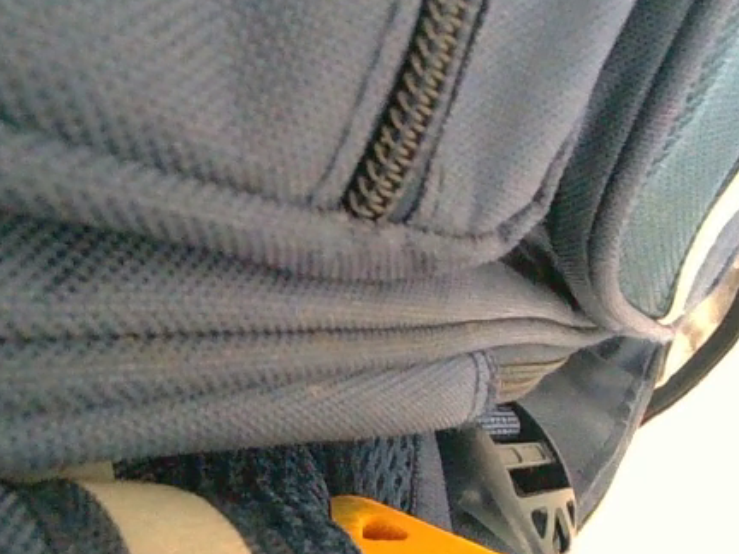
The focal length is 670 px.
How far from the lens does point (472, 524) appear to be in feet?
0.467

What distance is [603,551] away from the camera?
0.710 metres

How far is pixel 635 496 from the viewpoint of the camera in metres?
0.716

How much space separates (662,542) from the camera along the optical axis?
693mm

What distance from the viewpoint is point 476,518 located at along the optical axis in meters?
0.142

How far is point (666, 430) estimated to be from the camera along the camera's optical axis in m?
0.727

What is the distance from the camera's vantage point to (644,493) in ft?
2.345

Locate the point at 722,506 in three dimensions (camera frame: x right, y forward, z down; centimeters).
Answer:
(34.9, 68.4, 22.8)

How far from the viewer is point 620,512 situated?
2.354 feet

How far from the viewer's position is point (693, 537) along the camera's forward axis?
0.684m
